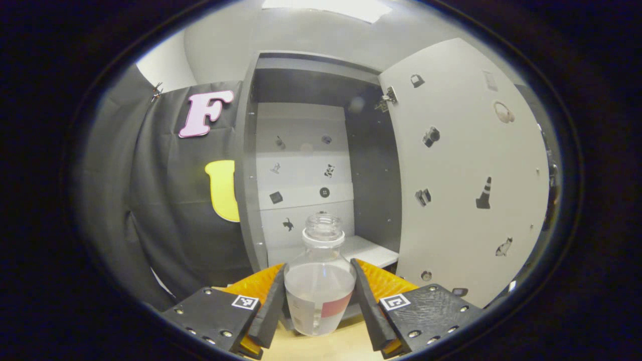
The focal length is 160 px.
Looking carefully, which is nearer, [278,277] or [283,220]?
[278,277]

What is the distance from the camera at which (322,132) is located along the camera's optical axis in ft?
2.194

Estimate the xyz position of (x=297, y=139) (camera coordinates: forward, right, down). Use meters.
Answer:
(0.629, -0.088, -0.203)

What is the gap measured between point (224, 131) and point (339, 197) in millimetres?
737

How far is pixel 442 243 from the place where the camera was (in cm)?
27.8

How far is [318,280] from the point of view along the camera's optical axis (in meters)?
0.096

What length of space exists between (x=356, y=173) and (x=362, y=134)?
0.184m

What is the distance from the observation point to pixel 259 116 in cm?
57.8

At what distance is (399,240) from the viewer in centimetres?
43.2

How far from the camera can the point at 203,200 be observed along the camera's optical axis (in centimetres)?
63.4

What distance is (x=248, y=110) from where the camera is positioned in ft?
0.960

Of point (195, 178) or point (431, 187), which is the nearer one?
point (431, 187)

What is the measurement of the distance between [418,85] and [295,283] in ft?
1.667

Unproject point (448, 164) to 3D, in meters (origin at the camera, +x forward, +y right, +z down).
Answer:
(0.269, 0.289, -0.047)

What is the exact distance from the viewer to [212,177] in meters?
0.660

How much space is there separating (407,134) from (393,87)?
180mm

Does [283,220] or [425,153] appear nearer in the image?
[425,153]
